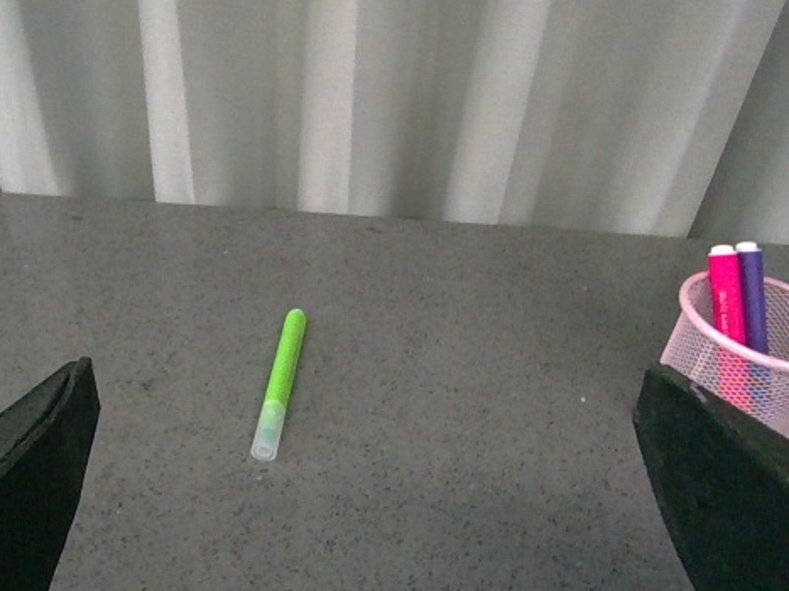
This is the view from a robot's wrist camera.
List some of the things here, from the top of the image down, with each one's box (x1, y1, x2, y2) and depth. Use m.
purple marker: [735, 241, 770, 409]; 0.388 m
pink marker: [708, 245, 752, 412]; 0.388 m
green marker: [250, 309, 307, 461]; 0.417 m

